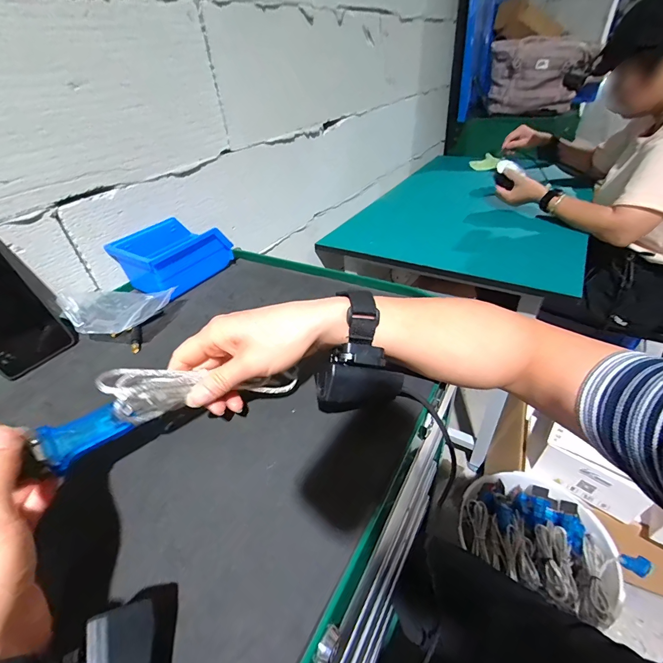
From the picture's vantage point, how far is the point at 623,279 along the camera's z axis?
3.035 feet

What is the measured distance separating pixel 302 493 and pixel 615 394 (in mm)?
243

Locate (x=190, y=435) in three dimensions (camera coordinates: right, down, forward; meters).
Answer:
(-0.126, 0.093, 0.311)

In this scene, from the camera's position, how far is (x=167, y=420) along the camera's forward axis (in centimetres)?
32.3

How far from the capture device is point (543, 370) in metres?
0.31

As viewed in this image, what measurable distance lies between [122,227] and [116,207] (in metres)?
0.03

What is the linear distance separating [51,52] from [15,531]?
48.9 centimetres

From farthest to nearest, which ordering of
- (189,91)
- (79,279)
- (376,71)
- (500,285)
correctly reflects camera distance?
(376,71)
(500,285)
(189,91)
(79,279)

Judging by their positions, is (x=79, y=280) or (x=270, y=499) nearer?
(x=270, y=499)

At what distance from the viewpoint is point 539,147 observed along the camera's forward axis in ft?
3.63

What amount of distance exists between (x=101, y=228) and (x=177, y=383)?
341mm

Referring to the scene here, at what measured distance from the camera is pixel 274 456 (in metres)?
0.29

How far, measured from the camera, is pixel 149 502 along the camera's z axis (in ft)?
0.86

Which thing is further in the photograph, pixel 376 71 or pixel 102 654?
pixel 376 71

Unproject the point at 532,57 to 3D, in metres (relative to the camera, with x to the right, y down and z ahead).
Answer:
(0.796, -1.087, 1.375)

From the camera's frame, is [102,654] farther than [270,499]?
No

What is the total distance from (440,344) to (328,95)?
0.83 metres

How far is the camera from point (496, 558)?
2.297ft

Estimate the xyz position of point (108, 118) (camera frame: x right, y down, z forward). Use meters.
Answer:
(-0.295, -0.282, 0.458)

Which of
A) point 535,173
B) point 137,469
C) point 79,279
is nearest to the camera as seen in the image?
point 137,469

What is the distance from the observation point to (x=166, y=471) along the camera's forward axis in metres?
0.28

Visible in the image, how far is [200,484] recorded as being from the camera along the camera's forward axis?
27.1 cm

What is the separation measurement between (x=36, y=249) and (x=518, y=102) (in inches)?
69.89
